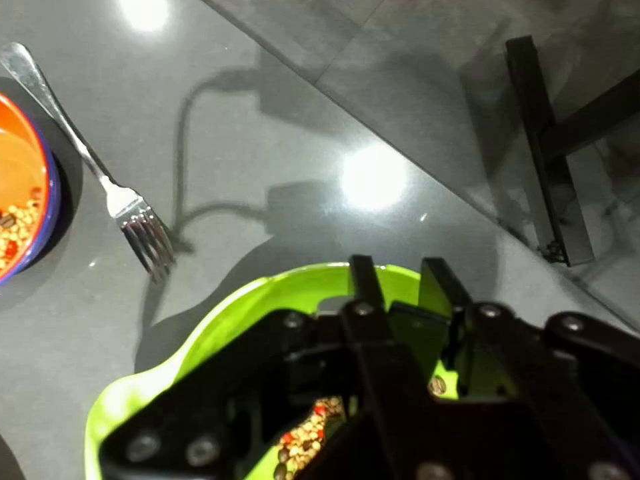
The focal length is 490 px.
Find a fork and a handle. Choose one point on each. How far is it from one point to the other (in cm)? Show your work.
Fork: pixel (139, 222), depth ≈ 34.3 cm
Handle: pixel (17, 59), depth ≈ 35.4 cm
Offset in the image plane ≈ 15.0 cm
Depth offset = 35.4 − 34.3 = 1.1 cm
Distance = √(offset in the image plane² + depth offset²) = √(15.0² + 1.1²) = 15.0 cm
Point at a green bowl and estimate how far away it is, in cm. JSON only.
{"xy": [257, 301], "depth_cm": 26.6}
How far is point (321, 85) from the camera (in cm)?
127.4
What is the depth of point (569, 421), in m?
0.08
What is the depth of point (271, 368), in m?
0.10
